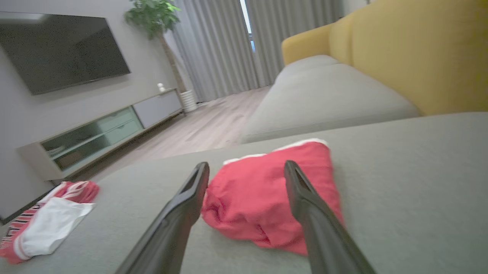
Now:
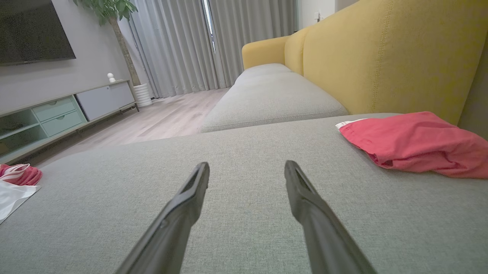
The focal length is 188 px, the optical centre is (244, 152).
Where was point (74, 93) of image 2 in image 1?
[131, 104]
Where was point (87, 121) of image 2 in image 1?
[143, 129]
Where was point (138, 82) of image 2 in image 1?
[185, 89]
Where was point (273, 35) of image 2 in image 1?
[316, 24]
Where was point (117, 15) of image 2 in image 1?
[163, 29]
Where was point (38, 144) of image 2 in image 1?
[104, 151]
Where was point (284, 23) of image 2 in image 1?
[328, 10]
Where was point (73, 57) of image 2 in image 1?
[128, 72]
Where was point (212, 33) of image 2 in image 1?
[250, 33]
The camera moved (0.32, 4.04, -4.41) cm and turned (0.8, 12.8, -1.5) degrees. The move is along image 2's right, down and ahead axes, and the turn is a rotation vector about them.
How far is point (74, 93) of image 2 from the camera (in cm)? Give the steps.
Same point in image 1: (131, 104)
Lens distortion: too large to triangulate
Depth by eye ≈ 194.5 cm
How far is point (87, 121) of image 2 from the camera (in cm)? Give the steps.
Same point in image 1: (143, 129)
Lens distortion: small
Without the rotation = (143, 129) rotated by (-0.8, -12.8, 1.5) degrees = (81, 124)
Shift in x = 81 - 87 = -6 px, too small to triangulate
Depth by eye ≈ 207.6 cm
